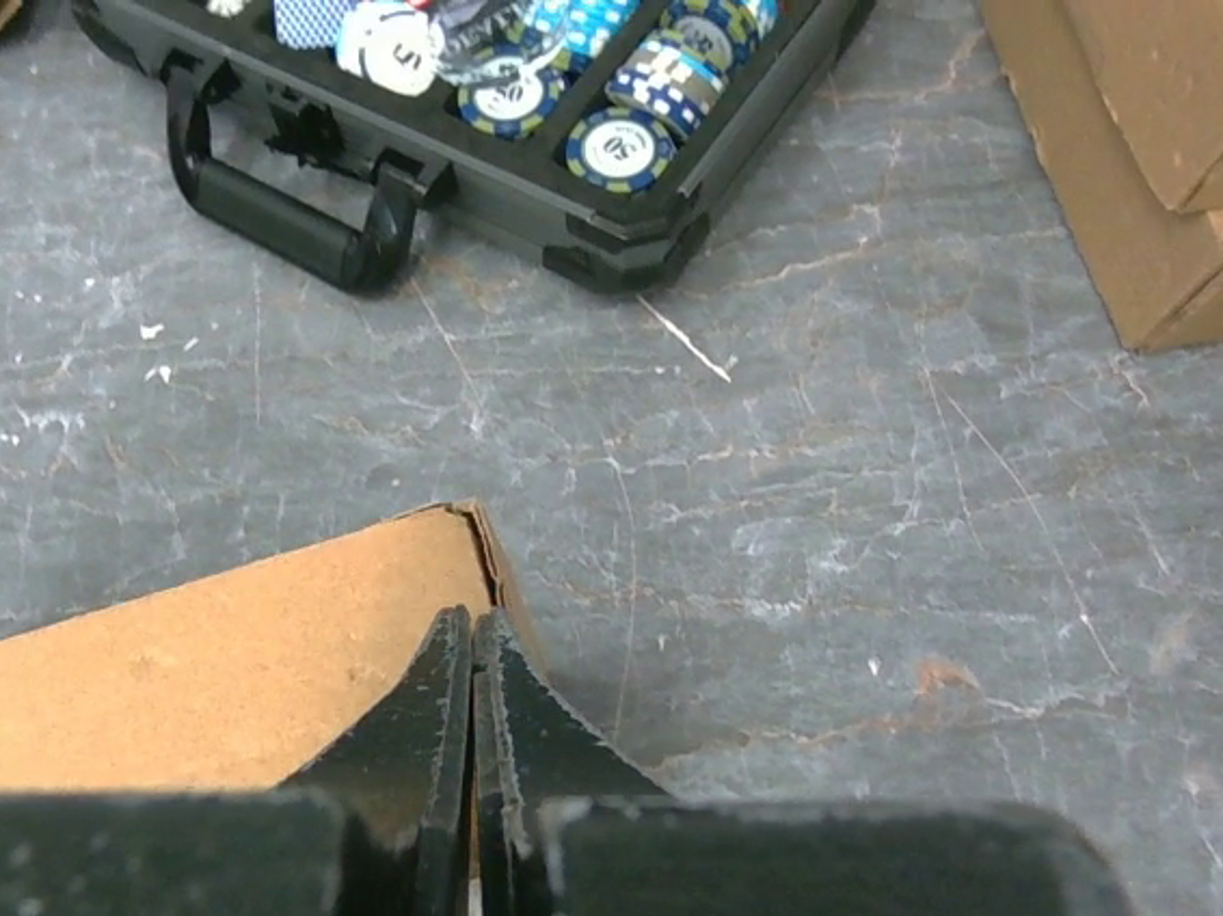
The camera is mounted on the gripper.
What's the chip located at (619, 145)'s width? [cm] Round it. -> About 4 cm.
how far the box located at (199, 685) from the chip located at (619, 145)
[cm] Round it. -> About 28 cm.
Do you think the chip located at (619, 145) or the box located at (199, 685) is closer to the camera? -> The box.
